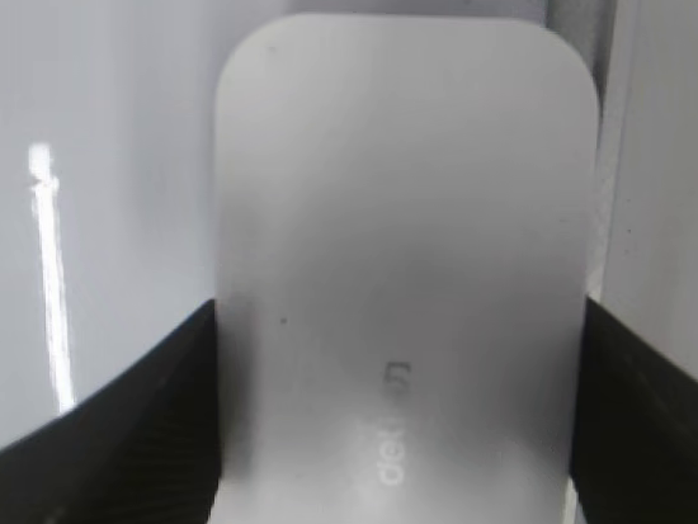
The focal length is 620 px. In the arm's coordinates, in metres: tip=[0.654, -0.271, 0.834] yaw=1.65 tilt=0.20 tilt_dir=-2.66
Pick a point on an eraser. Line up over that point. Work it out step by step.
Eraser: pixel (404, 242)
Going straight down, the gripper lands at: (394, 337)
Gap right in the picture ≈ 0.003 m
Gap up in the picture ≈ 0.024 m
Picture right, in the arm's axes = (cos(yaw), sin(yaw)) = (cos(1.65), sin(1.65)) = (-0.079, 0.997)
Picture up, in the arm's axes = (-sin(yaw), cos(yaw)) = (-0.997, -0.079)
Move = gap right × picture right + gap up × picture up = 0.003 × (-0.079, 0.997) + 0.024 × (-0.997, -0.079) = (-0.024, 0.001) m
Goal = tip + move = (0.654, -0.271) + (-0.024, 0.001) = (0.630, -0.270) m
Length of the move = √((-0.024)² + 0.001²) = 0.024 m
Already lined up (within 0.02 m)? 0.024 ≥ 0.02, so no
